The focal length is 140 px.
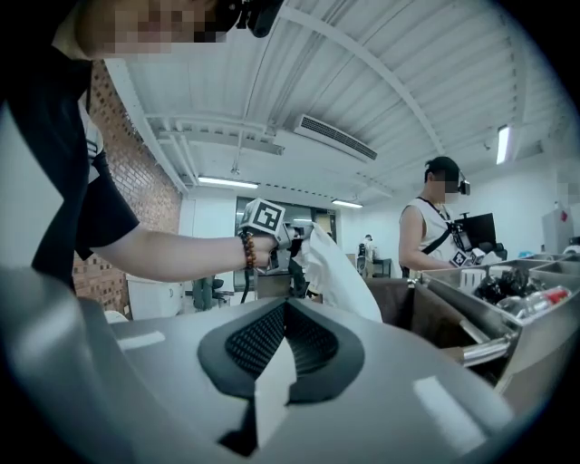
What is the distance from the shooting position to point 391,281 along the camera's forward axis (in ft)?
1.812

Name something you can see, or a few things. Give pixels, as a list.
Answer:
- cloth (337, 273)
